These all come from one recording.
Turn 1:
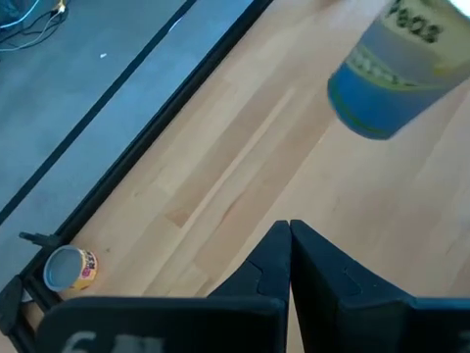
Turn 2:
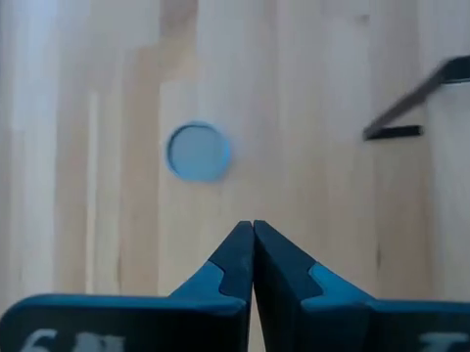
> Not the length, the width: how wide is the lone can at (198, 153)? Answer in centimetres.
I'd say 7.0 centimeters.
